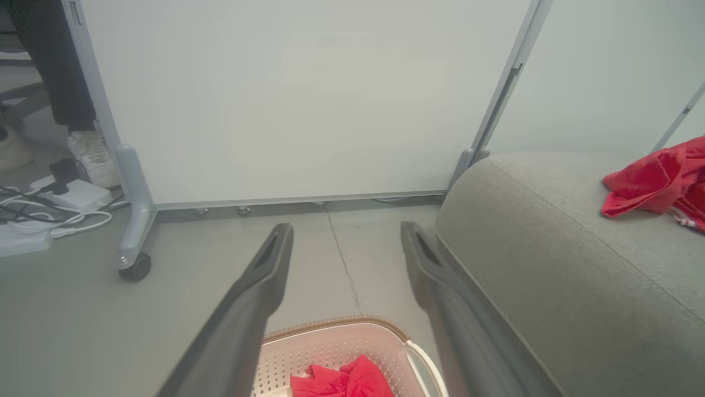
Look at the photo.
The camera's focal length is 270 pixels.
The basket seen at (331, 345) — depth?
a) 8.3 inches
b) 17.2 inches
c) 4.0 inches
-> b
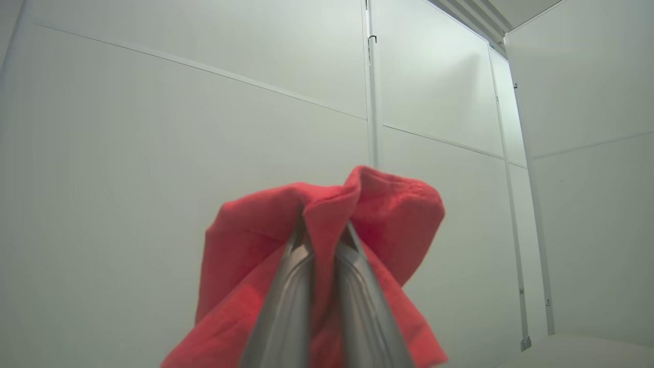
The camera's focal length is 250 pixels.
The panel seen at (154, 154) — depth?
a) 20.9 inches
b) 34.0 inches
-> a
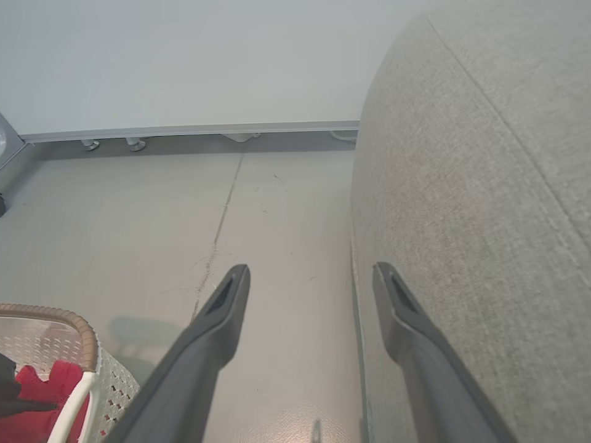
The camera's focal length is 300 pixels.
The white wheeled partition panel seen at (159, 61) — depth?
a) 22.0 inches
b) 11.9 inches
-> a
